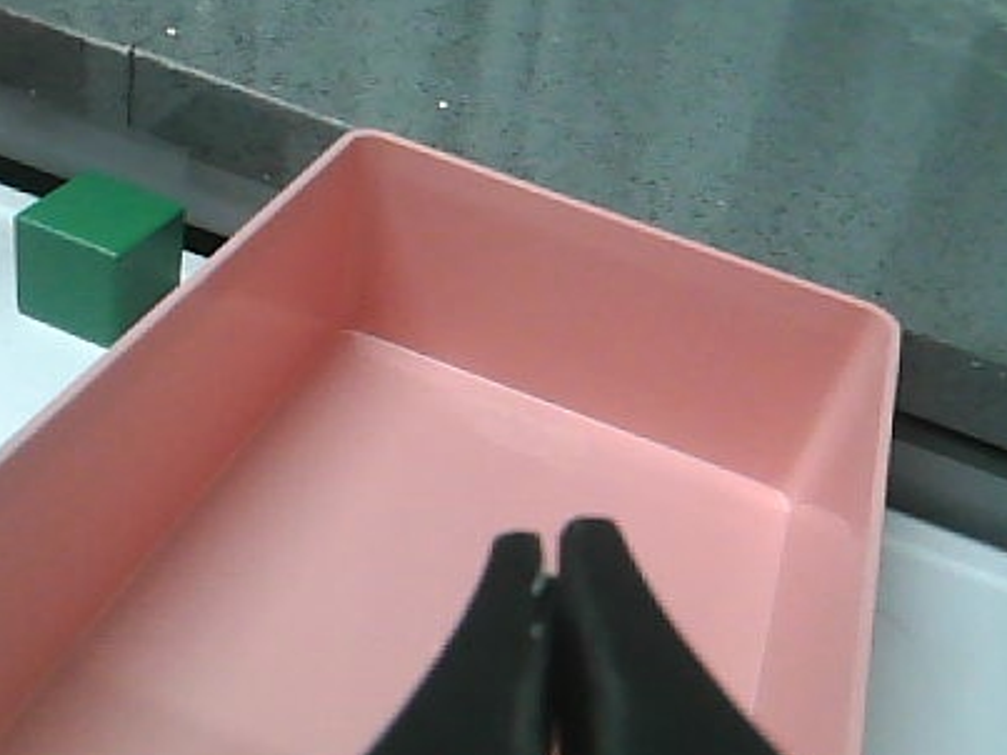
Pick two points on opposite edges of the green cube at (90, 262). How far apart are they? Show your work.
True size ≈ 6.6 cm
Endpoints: (64, 328), (122, 184)
Size in the image = √((122 − 64)² + (328 − 184)²) = 155 px
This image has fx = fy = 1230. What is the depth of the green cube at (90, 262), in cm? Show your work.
Distance from the camera = focal length × true size ÷ size in the image = 1230 × 6.6 ÷ 155 = 52.4 cm
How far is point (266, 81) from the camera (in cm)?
54.6
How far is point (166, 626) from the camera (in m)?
0.410
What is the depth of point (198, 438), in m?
0.444
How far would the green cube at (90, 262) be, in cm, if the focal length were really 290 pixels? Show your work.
Distance from the camera = focal length × true size ÷ size in the image = 290 × 6.6 ÷ 155 = 12.3 cm
